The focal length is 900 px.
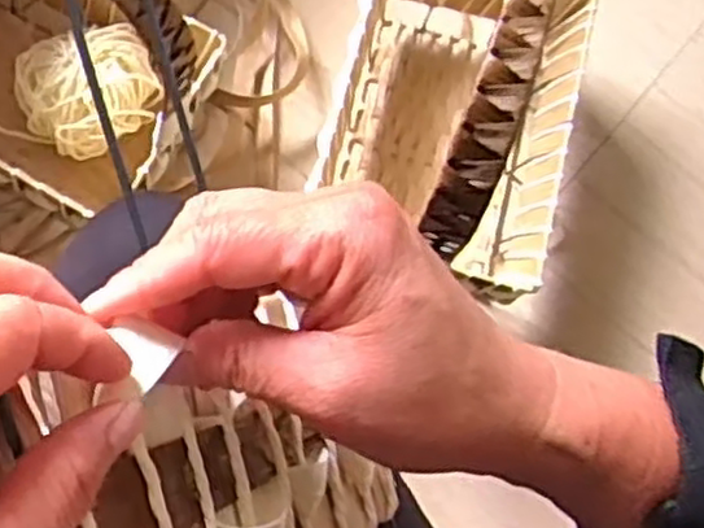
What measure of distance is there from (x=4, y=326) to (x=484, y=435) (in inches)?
5.40

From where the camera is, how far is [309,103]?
40.62 inches

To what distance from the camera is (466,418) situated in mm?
261

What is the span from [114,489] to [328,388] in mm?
69

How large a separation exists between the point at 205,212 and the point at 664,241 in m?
0.92

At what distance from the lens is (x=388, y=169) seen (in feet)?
3.45

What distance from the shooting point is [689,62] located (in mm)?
1166

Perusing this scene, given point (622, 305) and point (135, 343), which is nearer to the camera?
point (135, 343)

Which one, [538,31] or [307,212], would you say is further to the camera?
[538,31]

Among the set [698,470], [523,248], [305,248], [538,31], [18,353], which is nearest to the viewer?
[18,353]

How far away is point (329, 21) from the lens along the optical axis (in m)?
1.05

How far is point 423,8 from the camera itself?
1.08 m

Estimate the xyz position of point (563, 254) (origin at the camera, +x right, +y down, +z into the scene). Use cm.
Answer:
(24.3, -1.2, 107.1)

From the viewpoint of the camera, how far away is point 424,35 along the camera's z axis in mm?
1084

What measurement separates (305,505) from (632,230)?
2.717 feet

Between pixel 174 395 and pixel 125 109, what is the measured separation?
68.5 centimetres

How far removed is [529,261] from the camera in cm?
90.2

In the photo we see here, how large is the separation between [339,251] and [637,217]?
2.958 feet

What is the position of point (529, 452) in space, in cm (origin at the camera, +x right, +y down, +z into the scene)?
(5.2, 5.5, 27.6)

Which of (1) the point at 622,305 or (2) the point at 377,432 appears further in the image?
(1) the point at 622,305

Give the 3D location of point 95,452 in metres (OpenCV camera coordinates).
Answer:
(-0.065, 0.047, 0.227)

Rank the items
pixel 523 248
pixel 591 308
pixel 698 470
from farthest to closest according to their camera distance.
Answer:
1. pixel 591 308
2. pixel 523 248
3. pixel 698 470

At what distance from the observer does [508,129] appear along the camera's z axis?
24.14 inches
